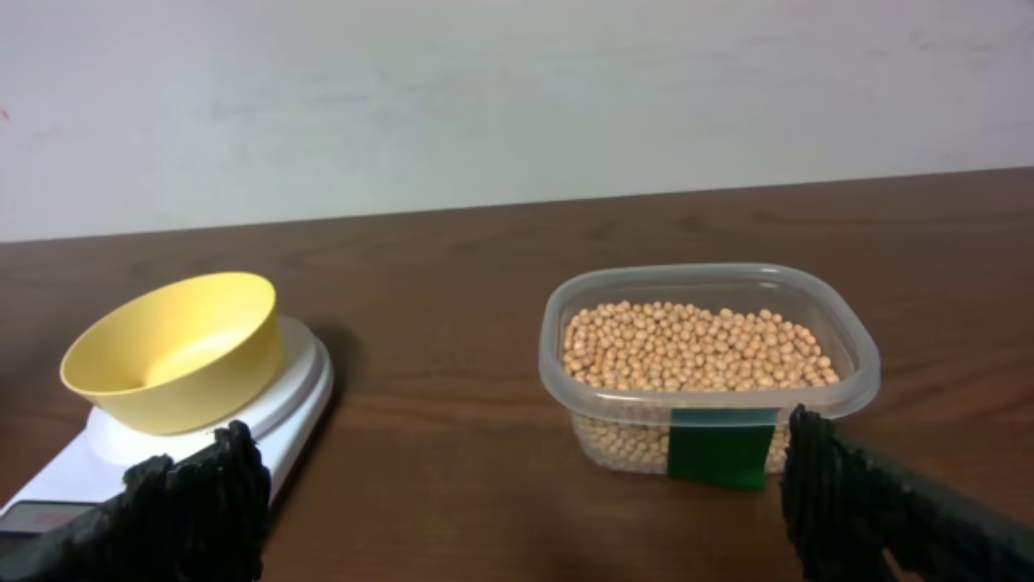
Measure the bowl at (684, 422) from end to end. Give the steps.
Real size ≈ 15.3 cm
Edge pixels: (540, 373), (879, 366)
Size in pixels = √((879 − 540)² + (373 − 366)²) = 339 px
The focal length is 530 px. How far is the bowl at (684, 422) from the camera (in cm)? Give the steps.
Depth = focal length × real size ÷ size in pixels = 530 × 15.3 ÷ 339 = 23.9 cm
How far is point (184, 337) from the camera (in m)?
0.363
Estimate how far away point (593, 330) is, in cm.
30.3
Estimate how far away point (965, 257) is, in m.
0.414
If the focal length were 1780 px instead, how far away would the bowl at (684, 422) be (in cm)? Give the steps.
Depth = focal length × real size ÷ size in pixels = 1780 × 15.3 ÷ 339 = 80.3 cm
